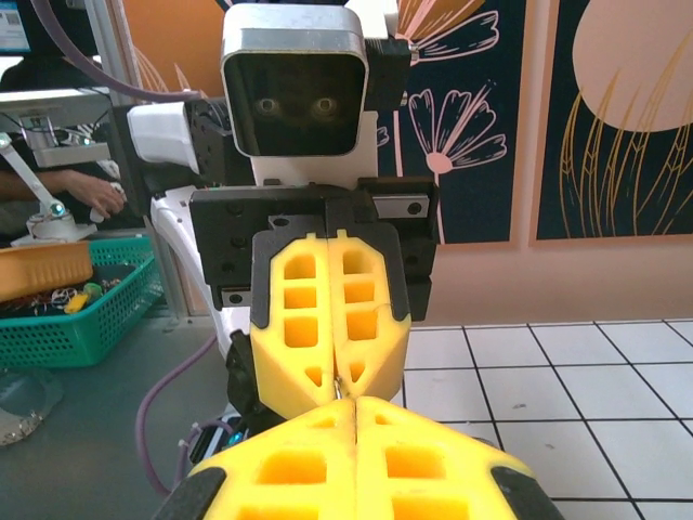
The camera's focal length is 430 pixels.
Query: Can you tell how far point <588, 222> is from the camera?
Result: Approximately 676 millimetres
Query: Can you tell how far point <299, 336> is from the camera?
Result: Approximately 135 millimetres
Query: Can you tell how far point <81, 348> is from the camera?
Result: Approximately 622 millimetres
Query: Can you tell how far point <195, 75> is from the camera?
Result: Approximately 636 millimetres
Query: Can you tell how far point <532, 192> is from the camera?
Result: Approximately 666 millimetres
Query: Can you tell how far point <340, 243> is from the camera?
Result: Approximately 149 millimetres
